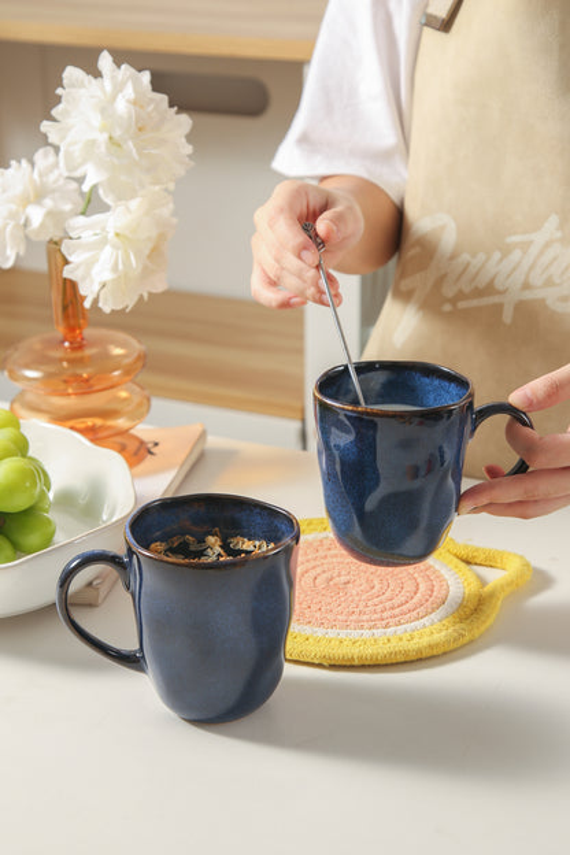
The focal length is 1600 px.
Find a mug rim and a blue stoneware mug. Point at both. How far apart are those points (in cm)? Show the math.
Mug rim: at (214, 562), depth ~ 77.1 cm
Blue stoneware mug: at (202, 603), depth ~ 77.9 cm
Gap in the image plane ~ 2.2 cm
Depth gap = 77.9 - 77.1 = 0.8 cm
Straight-line distance = sqrt(gap in the image plane**2 + depth gap**2) = sqrt(2.2**2 + 0.8**2) = 2.3 cm
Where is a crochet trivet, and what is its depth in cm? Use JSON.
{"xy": [392, 600], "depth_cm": 93.4}
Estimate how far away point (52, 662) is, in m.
0.888
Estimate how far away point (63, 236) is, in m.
1.110
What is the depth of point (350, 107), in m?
1.315
